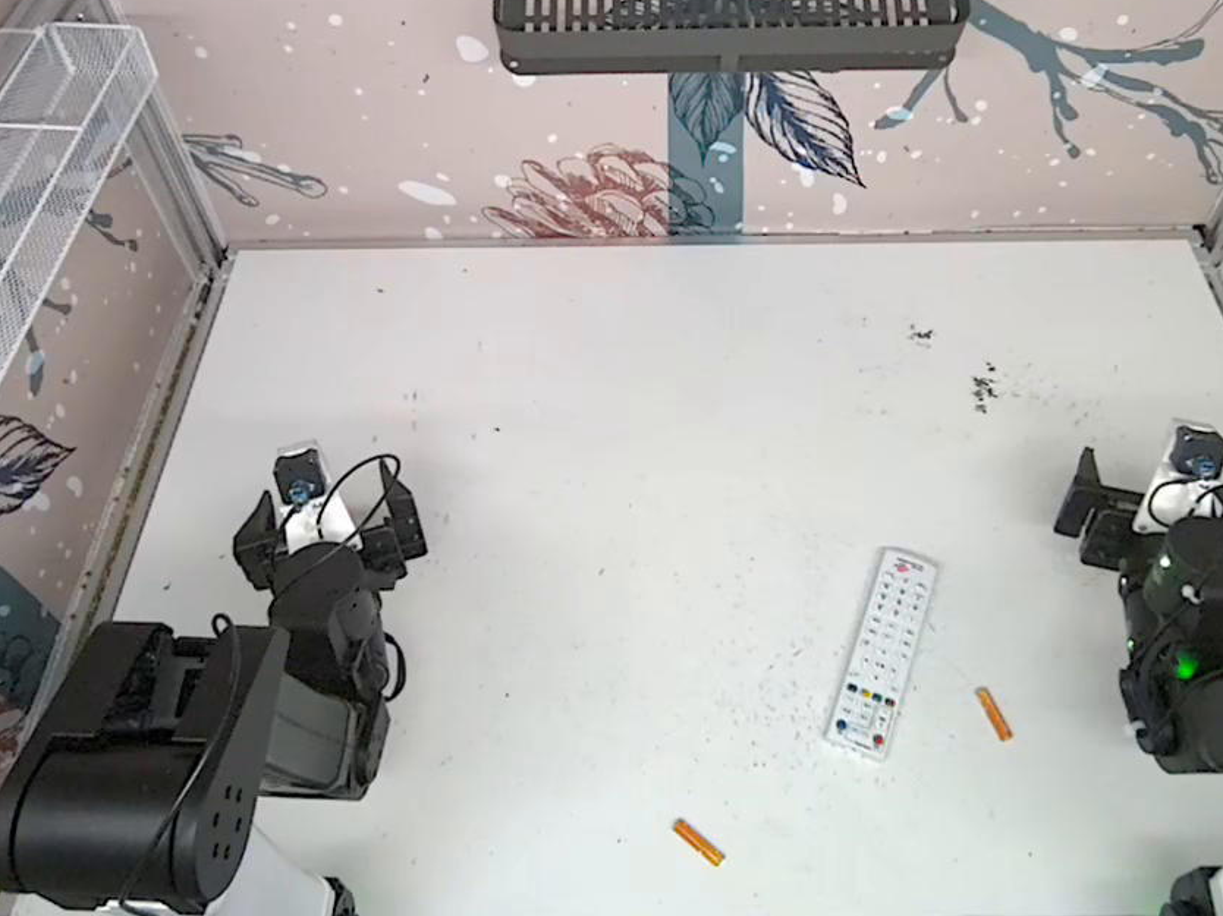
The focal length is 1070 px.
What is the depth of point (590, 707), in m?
0.897
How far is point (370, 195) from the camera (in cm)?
125.3
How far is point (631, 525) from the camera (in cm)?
101.5
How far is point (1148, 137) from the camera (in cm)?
118.1
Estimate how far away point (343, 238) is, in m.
1.283
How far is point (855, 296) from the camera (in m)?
1.219
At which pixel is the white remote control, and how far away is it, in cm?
(870, 708), 87.0 cm
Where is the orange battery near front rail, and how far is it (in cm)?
(681, 827), 82.8 cm
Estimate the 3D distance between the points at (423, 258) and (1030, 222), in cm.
72.8
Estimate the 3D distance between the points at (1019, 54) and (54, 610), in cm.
109.8
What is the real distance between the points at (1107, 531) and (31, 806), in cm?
73.2
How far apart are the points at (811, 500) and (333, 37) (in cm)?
67.6
